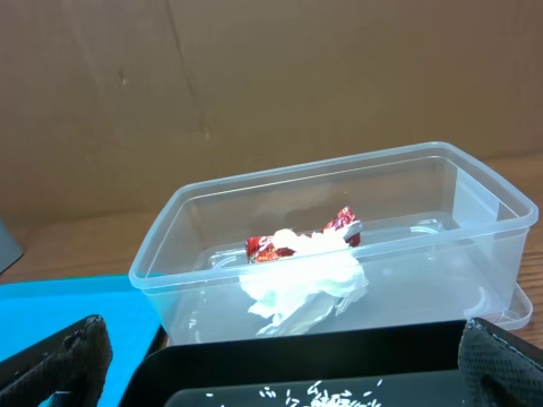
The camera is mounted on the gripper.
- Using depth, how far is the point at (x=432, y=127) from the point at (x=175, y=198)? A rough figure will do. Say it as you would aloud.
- forty-two centimetres
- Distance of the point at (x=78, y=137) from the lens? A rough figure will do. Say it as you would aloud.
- sixty-three centimetres
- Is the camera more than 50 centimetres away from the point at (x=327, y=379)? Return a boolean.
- false
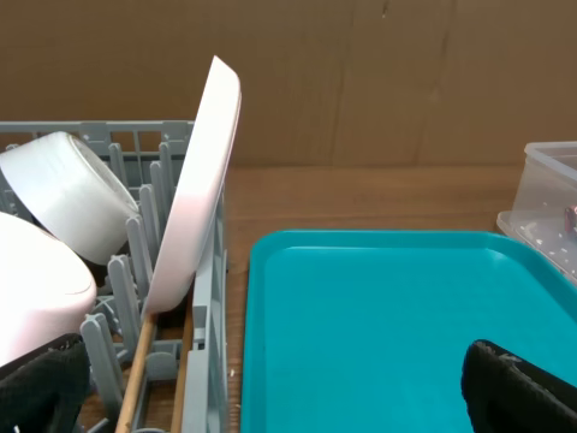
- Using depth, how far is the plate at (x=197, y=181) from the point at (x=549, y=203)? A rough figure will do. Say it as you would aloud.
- thirty-nine centimetres
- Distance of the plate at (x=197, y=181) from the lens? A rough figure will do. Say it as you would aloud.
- nineteen centimetres
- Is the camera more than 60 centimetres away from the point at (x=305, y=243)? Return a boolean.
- false
